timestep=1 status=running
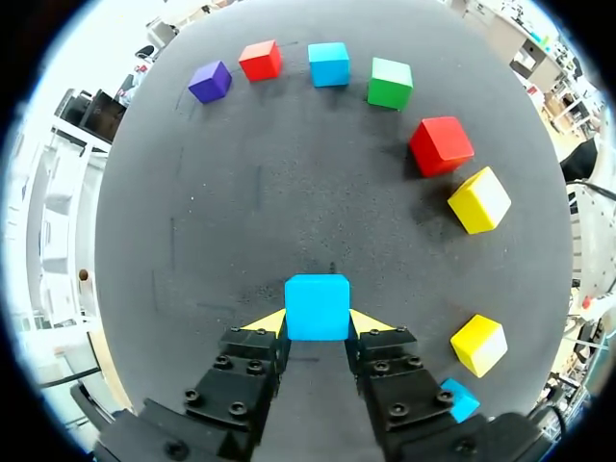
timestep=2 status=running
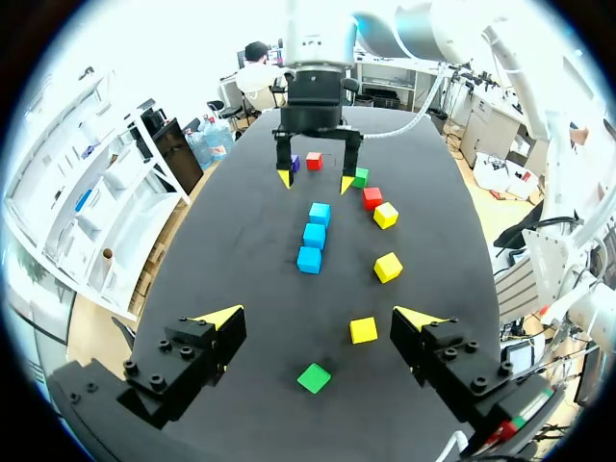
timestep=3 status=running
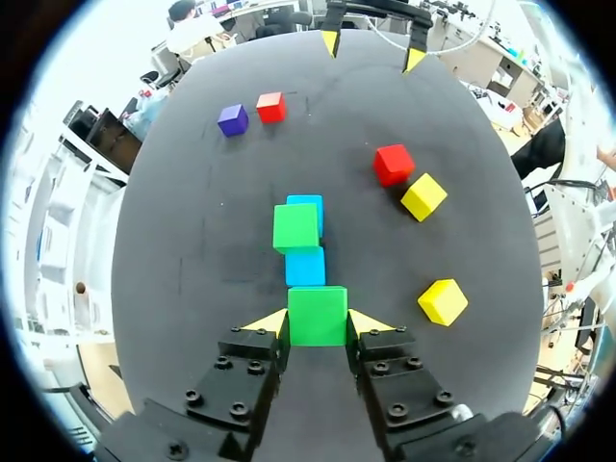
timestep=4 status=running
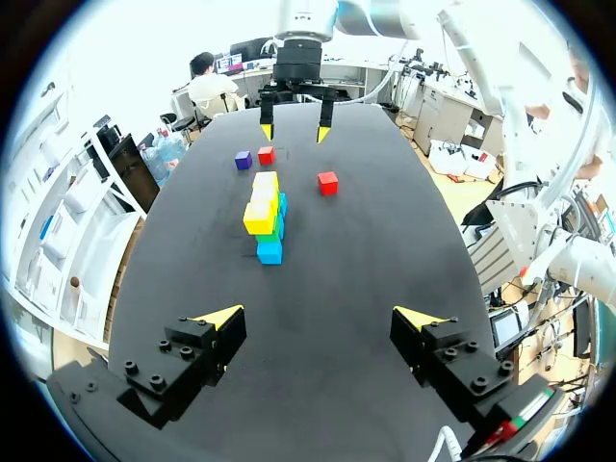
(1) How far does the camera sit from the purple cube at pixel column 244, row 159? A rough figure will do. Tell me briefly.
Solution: Looks like 414 mm.
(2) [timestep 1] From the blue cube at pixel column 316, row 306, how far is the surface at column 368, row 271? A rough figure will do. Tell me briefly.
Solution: 46 mm
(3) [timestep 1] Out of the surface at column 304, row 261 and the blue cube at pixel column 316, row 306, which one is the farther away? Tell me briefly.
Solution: That's the surface at column 304, row 261.
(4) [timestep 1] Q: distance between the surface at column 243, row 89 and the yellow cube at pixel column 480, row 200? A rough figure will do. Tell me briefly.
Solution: Close to 215 mm.
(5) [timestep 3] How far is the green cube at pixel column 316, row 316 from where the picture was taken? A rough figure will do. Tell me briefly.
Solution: Close to 97 mm.
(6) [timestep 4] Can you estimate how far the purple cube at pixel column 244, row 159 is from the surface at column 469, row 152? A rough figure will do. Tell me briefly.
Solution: The distance is about 2266 mm.
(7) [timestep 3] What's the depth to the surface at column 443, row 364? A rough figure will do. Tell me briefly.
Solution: It's about 149 mm away.
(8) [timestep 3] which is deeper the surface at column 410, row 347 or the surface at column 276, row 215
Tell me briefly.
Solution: The surface at column 276, row 215 is further away.
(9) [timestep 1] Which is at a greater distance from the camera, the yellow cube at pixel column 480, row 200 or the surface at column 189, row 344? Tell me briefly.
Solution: The surface at column 189, row 344 lies farther out.
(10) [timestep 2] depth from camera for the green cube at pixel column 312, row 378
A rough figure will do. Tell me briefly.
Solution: Somewhere near 208 mm.
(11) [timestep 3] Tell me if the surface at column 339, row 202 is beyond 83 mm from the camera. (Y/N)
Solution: Y
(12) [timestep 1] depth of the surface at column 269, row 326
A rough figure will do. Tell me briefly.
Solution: I'd estimate 84 mm.
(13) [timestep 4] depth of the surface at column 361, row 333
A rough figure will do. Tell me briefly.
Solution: The camera is 237 mm from the surface at column 361, row 333.
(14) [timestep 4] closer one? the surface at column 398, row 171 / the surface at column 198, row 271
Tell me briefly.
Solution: The surface at column 198, row 271 is closest.
